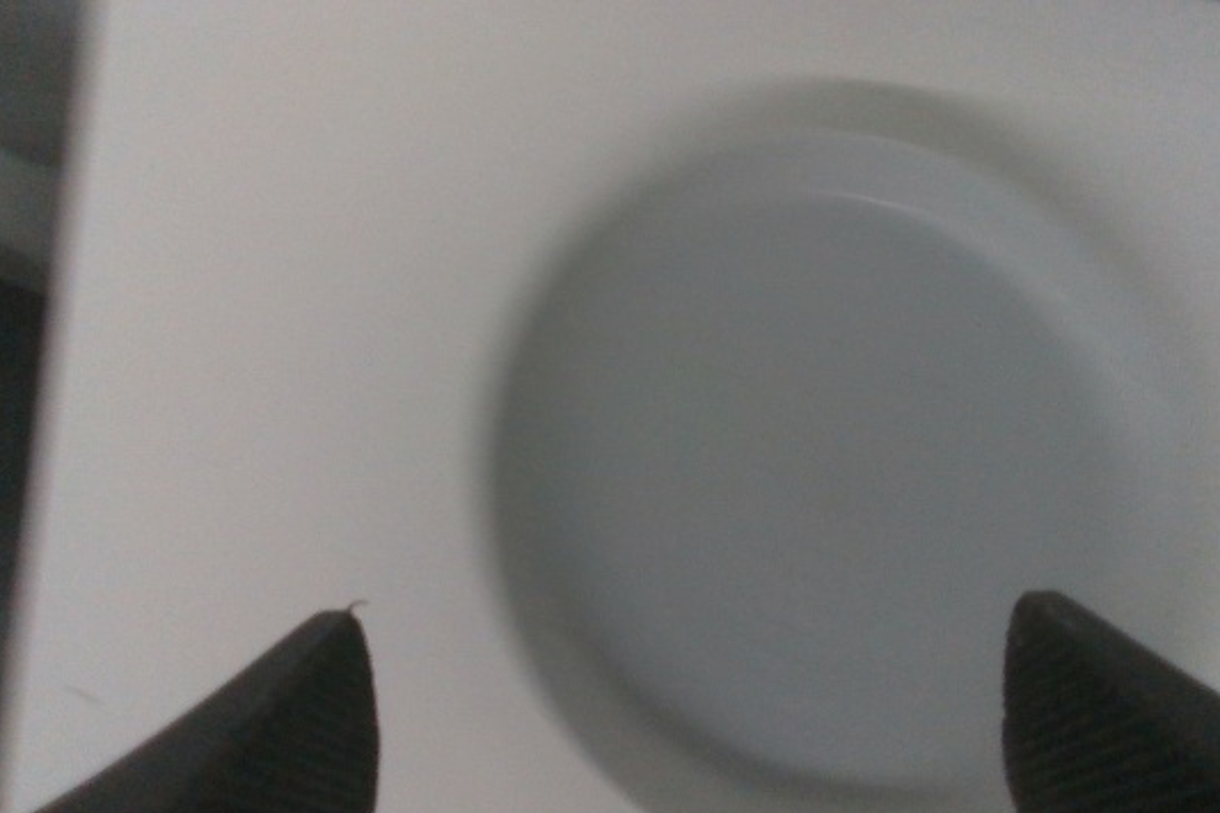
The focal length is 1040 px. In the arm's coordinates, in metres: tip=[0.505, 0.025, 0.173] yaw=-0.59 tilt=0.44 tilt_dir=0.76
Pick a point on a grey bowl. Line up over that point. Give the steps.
Grey bowl: pixel (825, 459)
Going straight down, the gripper lands at: (614, 570)
Offset right in the picture ≈ 0.059 m
Offset up in the picture ≈ 0.027 m
Picture right, in the arm's axes = (cos(yaw), sin(yaw)) = (cos(-0.59), sin(-0.59)) = (0.831, -0.556)
Picture up, in the arm's axes = (-sin(yaw), cos(yaw)) = (0.556, 0.831)
Move = offset right × picture right + offset up × picture up = 0.059 × (0.831, -0.556) + 0.027 × (0.556, 0.831) = (0.064, -0.010) m
Target = tip + move = (0.505, 0.025) + (0.064, -0.010) = (0.569, 0.015) m
Length of the move = √(0.064² + (-0.010)²) = 0.065 m
Lined up already (within 0.02 m)? 0.065 ≥ 0.02, so no
